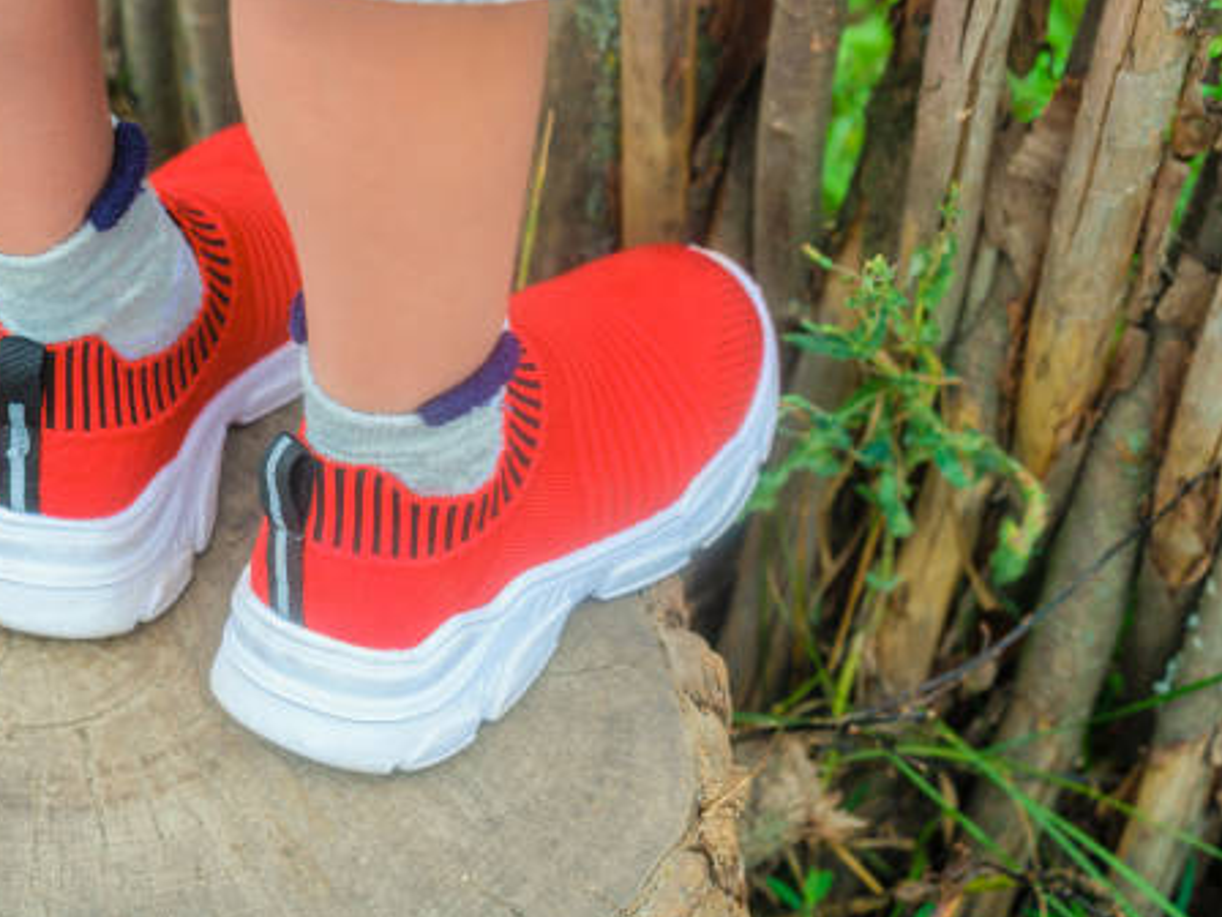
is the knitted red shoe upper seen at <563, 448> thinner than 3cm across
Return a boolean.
false

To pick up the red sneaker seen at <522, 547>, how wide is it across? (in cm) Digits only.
8.3

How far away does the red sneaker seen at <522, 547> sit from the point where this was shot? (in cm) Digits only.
58.2

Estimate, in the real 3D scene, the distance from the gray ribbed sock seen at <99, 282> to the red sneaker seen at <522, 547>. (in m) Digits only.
0.124

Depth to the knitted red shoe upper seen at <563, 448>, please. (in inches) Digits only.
23.5

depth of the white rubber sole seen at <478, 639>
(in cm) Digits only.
57.2

